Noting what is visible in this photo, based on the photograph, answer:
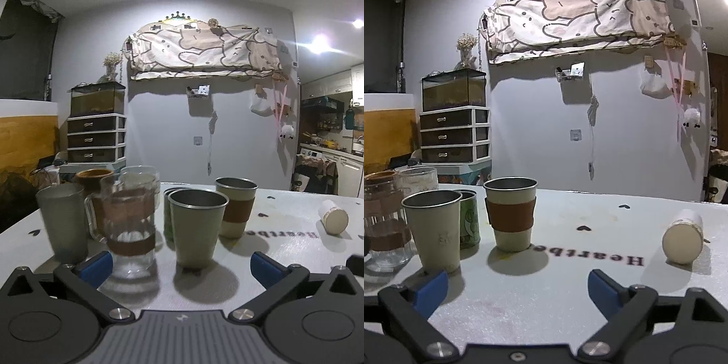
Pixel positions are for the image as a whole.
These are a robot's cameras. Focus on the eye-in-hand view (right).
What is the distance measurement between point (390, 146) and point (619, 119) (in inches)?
50.58

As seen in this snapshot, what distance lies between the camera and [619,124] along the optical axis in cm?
124.4

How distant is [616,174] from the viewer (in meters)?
1.296

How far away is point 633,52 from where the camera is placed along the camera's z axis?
1139 mm

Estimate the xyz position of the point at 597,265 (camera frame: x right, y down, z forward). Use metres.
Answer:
(0.075, 0.118, 0.363)

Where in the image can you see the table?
(581, 281)

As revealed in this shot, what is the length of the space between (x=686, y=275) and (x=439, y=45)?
1.709m

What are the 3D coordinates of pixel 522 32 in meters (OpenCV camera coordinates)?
(-0.101, -0.786, 1.233)

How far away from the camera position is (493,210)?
389 mm

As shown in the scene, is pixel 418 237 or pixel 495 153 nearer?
pixel 418 237

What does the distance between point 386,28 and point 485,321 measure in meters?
1.882

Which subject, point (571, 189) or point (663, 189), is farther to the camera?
point (571, 189)

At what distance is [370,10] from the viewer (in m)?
1.162

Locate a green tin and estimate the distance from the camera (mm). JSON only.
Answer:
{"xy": [469, 224], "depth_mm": 413}

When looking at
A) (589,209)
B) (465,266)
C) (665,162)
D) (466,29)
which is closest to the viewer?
(465,266)

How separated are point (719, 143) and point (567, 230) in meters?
3.176

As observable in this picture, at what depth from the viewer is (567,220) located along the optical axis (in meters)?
0.538

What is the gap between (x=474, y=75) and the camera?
4.173 ft

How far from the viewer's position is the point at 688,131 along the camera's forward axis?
1.139m
